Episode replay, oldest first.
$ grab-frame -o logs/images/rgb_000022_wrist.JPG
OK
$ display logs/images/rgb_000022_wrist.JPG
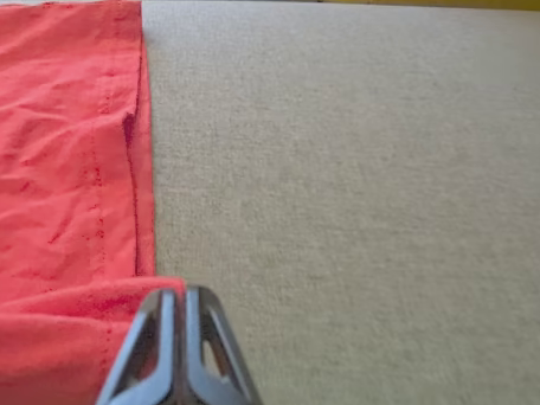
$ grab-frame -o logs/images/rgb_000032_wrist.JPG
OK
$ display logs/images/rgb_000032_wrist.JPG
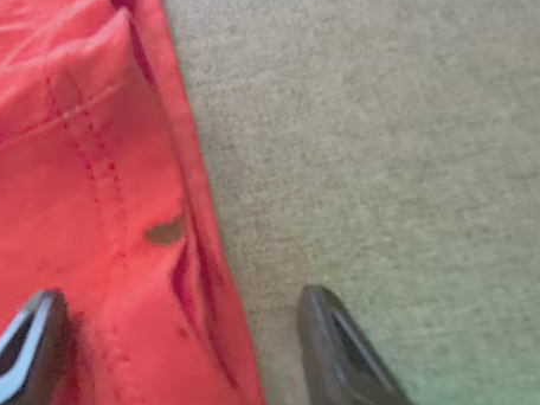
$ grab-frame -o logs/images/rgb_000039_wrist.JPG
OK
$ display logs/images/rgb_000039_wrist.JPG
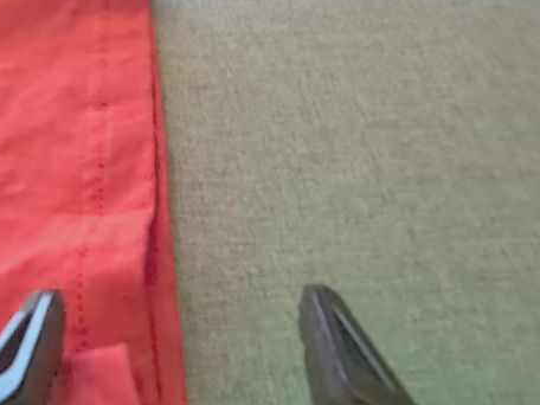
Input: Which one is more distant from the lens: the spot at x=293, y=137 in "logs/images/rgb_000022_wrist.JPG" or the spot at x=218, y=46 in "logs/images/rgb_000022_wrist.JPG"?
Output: The spot at x=218, y=46 in "logs/images/rgb_000022_wrist.JPG" is further.
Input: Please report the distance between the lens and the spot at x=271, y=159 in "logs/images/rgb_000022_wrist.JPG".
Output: It's roughly 0.250m from the lens.
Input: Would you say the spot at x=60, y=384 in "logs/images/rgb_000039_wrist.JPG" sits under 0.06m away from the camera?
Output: no
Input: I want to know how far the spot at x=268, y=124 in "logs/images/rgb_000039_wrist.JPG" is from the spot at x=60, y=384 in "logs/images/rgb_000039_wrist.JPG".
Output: Looks like 0.088m.
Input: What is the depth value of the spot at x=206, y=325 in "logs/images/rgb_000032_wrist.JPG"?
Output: 0.099m.
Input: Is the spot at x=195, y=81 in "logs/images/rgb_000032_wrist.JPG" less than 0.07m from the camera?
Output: no
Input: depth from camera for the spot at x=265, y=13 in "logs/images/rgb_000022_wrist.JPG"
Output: That's 0.345m.
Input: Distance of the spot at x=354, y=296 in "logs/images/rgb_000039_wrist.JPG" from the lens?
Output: I'd say 0.131m.
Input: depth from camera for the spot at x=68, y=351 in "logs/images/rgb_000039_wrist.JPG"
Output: Roughly 0.104m.
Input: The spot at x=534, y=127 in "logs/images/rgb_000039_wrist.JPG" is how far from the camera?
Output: I'd estimate 0.168m.
